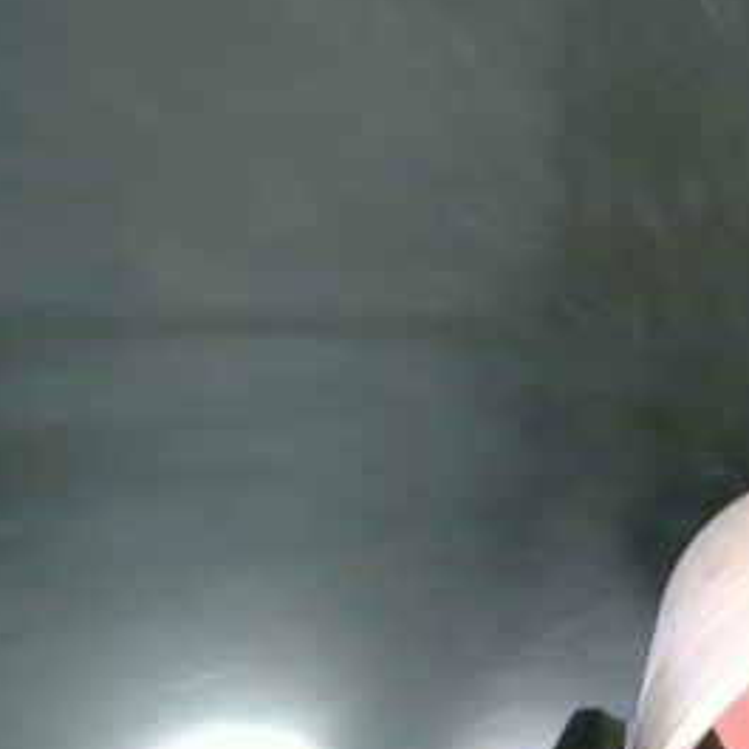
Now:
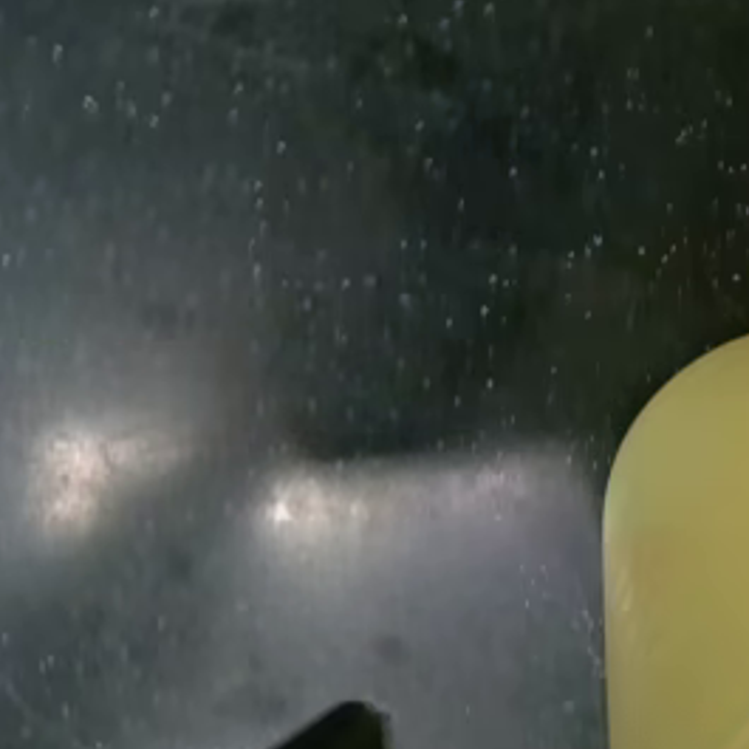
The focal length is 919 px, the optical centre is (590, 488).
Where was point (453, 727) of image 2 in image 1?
out of view
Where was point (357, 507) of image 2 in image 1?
out of view
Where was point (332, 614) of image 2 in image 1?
out of view
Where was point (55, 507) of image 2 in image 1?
out of view
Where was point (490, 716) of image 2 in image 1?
out of view
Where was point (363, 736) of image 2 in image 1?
on the gripper
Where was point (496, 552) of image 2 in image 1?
out of view
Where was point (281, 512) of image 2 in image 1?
out of view
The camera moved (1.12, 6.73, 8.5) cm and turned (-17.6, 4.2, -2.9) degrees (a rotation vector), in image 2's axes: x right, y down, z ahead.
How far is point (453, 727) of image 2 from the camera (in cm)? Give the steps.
Same point in image 1: out of view, so can't triangulate
Depth: about 15.5 cm
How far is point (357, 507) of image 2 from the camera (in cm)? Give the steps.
Same point in image 1: out of view, so can't triangulate
Depth: about 13.7 cm
